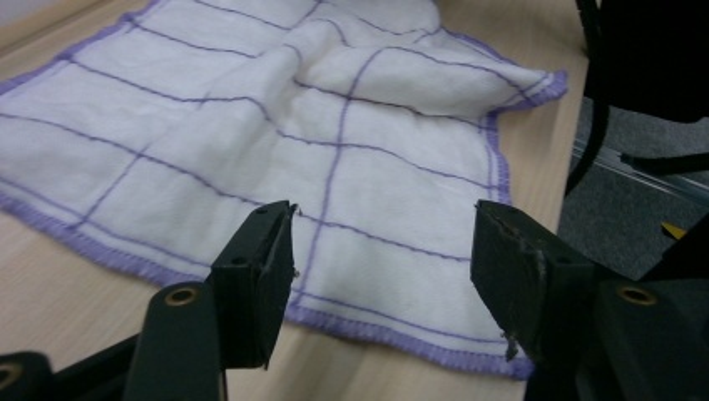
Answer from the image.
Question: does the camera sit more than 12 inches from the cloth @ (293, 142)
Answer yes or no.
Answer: no

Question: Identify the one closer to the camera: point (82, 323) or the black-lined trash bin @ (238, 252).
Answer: I don't see a black-lined trash bin.

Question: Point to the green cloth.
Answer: There isn't a green cloth in this view.

